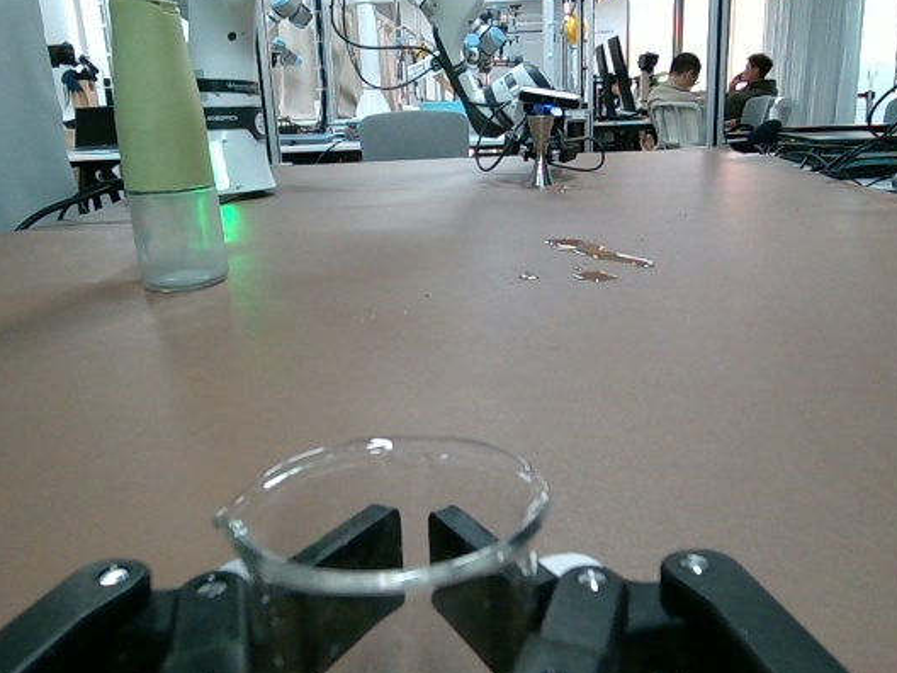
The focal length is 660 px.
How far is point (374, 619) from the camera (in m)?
0.105
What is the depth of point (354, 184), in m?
1.247
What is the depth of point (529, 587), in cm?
11.6
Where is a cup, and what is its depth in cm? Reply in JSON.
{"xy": [384, 548], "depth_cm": 13.9}
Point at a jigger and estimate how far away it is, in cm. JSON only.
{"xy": [539, 123], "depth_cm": 110.5}
